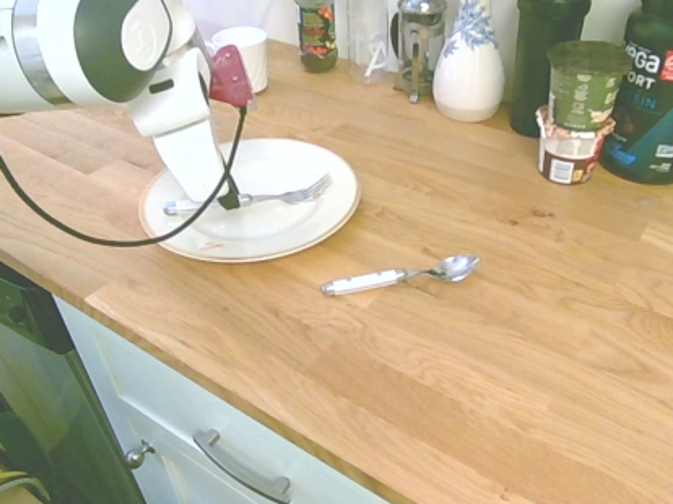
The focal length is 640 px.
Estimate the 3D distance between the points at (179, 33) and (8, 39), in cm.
14.5
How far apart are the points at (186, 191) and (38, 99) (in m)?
0.15
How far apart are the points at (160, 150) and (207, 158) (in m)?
0.04
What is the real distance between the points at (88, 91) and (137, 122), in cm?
8.0
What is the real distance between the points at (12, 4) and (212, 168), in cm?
19.6
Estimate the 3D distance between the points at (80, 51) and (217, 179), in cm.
17.5
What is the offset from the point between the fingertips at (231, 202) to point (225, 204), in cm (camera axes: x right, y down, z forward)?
-0.4, 0.3, -1.4
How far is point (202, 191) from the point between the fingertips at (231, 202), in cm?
14.9
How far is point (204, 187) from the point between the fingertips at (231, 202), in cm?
15.1
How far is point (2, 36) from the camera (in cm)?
44.5
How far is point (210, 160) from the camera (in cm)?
57.4
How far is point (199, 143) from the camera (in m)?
0.56
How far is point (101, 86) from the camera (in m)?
0.46
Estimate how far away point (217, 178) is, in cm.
58.7
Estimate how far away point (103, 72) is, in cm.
45.1
